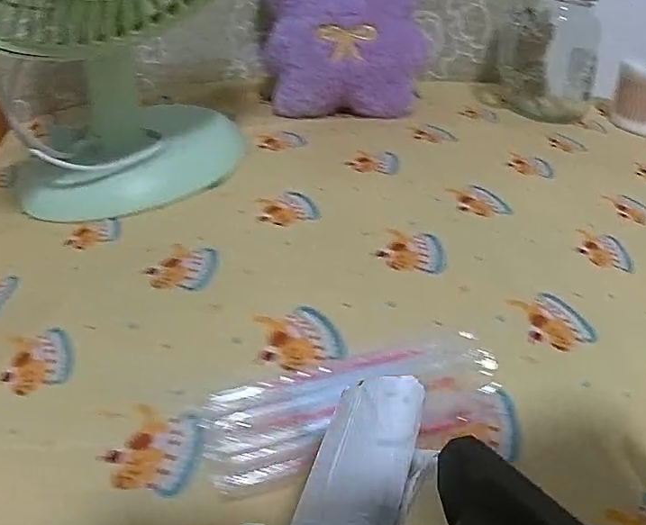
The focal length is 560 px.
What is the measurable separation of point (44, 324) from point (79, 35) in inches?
5.89

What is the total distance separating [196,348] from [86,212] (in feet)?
0.53

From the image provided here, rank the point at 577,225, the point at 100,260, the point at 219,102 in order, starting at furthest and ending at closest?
the point at 219,102
the point at 577,225
the point at 100,260

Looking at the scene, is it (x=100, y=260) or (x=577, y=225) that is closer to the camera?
(x=100, y=260)

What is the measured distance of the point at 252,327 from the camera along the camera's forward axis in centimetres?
24.0

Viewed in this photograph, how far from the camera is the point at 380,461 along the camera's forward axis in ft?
0.36

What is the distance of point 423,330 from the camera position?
0.24 meters

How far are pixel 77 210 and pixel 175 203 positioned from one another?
0.213 feet

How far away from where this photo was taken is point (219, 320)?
24.5cm

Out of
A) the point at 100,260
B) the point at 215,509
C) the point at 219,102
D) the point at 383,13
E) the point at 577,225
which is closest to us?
the point at 215,509

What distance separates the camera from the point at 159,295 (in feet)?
0.86

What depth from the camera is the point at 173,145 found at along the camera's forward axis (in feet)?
1.23

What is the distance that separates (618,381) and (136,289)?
230 mm

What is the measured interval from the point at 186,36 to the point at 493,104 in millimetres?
303

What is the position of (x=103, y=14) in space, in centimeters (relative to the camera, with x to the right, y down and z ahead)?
(-10.8, -13.3, 24.9)

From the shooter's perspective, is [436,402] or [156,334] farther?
[156,334]

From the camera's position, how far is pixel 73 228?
32.6 centimetres

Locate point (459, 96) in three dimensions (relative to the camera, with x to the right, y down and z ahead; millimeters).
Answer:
(135, -172, 535)

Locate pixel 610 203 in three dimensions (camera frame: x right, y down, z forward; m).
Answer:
(0.197, -0.050, 0.351)

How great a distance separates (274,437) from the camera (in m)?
0.17

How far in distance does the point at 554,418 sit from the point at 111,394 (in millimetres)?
176

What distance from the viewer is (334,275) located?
0.892ft

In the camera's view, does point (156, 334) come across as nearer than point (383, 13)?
Yes
